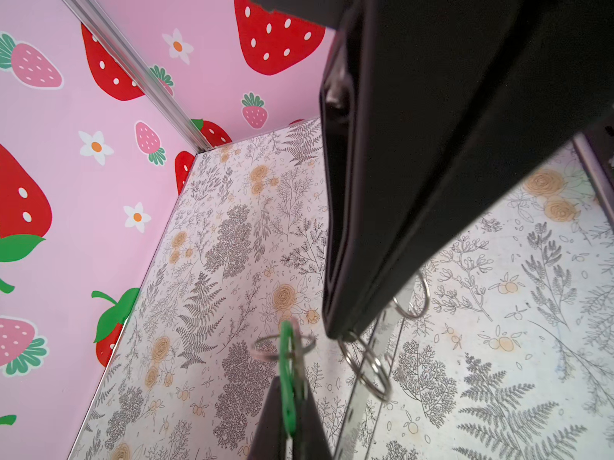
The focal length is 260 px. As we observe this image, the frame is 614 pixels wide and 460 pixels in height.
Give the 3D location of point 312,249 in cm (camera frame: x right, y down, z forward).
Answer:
(0.7, 3.0, 40.8)

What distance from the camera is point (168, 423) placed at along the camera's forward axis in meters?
0.348

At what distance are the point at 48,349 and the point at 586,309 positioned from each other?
72.1 centimetres

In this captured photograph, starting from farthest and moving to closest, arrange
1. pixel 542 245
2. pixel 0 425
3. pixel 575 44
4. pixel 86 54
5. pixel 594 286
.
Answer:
1. pixel 86 54
2. pixel 0 425
3. pixel 542 245
4. pixel 594 286
5. pixel 575 44

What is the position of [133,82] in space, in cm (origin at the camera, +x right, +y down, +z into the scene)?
(-40.5, -32.0, 58.9)

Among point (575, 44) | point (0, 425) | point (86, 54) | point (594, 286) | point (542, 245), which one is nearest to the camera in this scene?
point (575, 44)

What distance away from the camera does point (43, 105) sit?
16.87 inches

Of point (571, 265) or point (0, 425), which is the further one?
point (0, 425)

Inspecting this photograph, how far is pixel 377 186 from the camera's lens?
2.11 inches

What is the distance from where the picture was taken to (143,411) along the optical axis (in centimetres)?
37.1

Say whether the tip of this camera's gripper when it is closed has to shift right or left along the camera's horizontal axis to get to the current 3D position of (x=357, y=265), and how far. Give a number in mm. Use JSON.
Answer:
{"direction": "right", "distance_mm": 19}

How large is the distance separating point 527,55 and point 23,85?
65.3 centimetres

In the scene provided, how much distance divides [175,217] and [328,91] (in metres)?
0.607

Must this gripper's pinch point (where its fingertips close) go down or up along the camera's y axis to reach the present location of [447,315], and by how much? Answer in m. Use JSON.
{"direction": "down", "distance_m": 0.036}

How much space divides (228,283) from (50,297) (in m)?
0.301

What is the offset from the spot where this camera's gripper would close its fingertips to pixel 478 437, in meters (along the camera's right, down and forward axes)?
(0.164, 0.124, 0.147)

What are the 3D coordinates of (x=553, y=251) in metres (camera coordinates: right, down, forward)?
(0.265, 0.023, 0.294)

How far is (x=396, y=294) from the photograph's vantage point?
0.223ft

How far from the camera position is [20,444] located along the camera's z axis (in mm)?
348

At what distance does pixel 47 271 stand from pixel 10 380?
0.158m

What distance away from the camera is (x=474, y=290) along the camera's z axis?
0.300m

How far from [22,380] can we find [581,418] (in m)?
0.690

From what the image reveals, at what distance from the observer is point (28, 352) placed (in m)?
0.371

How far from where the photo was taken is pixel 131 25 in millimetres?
524

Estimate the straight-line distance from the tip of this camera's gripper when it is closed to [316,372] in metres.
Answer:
0.250

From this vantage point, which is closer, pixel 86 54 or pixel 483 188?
pixel 483 188

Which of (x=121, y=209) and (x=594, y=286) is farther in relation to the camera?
(x=121, y=209)
